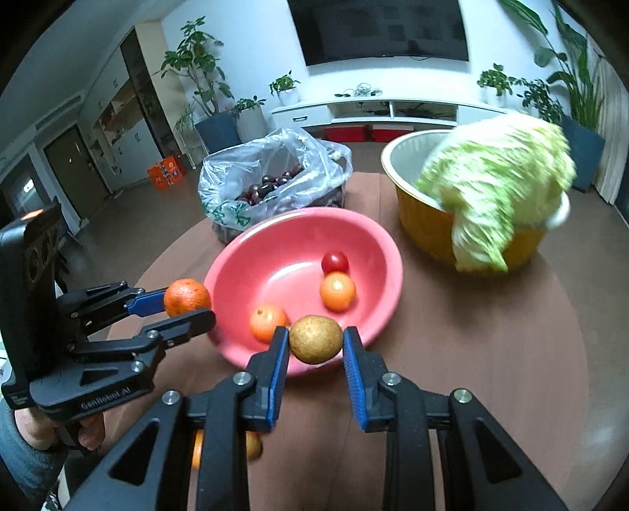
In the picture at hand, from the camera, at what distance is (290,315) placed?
0.256 m

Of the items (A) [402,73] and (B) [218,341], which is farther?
(A) [402,73]

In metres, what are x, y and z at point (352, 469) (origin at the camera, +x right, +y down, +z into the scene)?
(0.029, 0.155, 0.142)

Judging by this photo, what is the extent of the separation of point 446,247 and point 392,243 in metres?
0.068

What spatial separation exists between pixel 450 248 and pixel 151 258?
1709 millimetres

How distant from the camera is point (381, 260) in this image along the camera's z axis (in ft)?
0.721

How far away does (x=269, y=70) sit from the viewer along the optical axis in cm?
157.9

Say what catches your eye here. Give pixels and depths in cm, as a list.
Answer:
- red cherry tomato (334, 262): 26.1 cm
- round tan fruit (315, 342): 11.0 cm
- orange fruit (337, 291): 23.1 cm

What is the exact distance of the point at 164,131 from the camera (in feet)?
7.325

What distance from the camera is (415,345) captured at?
0.670ft

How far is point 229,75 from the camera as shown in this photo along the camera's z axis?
5.483 feet

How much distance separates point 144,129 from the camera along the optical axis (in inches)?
87.96

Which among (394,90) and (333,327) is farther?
(394,90)

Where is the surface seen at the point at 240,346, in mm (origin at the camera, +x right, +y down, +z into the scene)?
(-60, 60, 181)

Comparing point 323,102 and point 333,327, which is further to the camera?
point 323,102

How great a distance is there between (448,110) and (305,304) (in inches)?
78.79

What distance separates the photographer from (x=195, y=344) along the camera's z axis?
254mm

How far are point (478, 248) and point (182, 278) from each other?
0.384 metres
